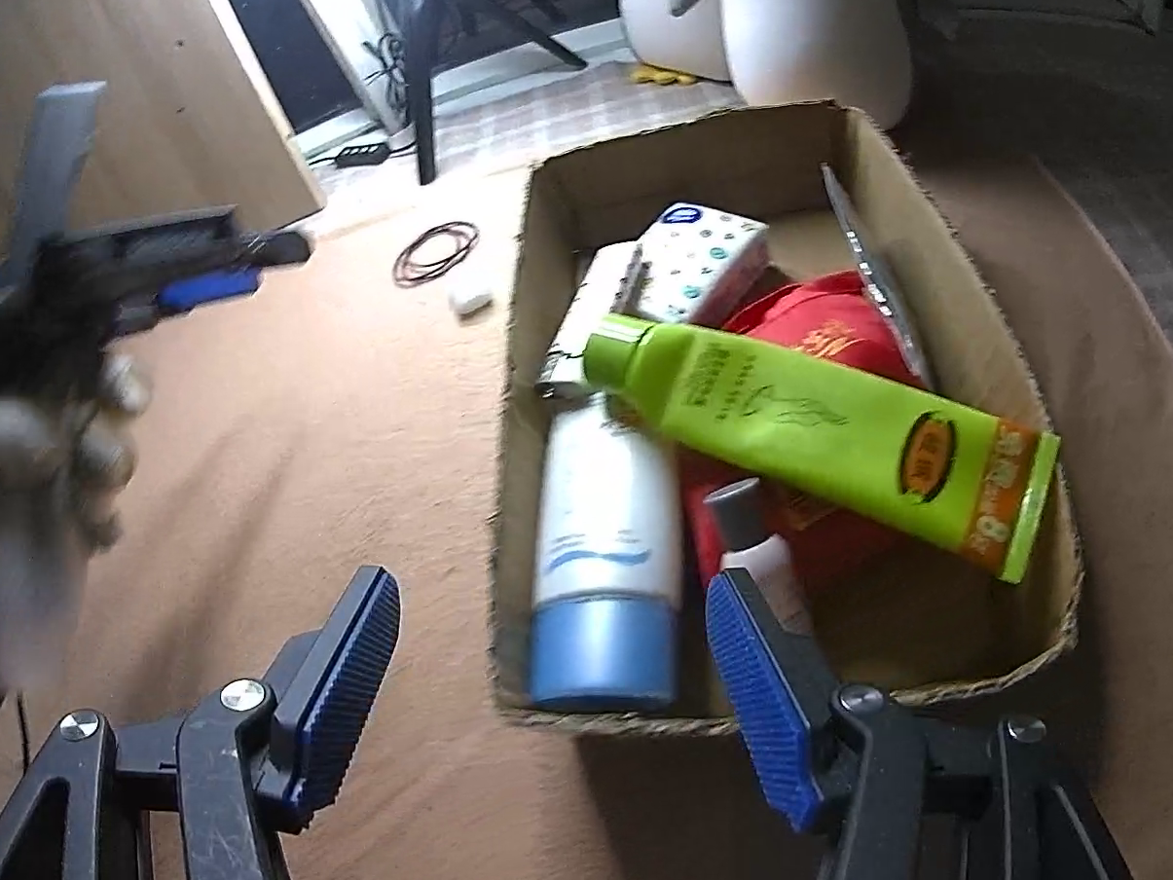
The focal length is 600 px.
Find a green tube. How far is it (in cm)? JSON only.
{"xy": [821, 429], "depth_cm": 16.0}
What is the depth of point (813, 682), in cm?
7.7
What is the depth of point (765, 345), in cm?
18.1
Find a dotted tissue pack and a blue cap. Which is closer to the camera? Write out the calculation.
Dotted tissue pack: at (704, 264), depth ≈ 24.5 cm
Blue cap: at (604, 652), depth ≈ 15.4 cm
Depths: 15.4 < 24.5
Closer to the camera: blue cap
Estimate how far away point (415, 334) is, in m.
0.34
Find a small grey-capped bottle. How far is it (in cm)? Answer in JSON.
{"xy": [752, 536], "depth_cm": 15.7}
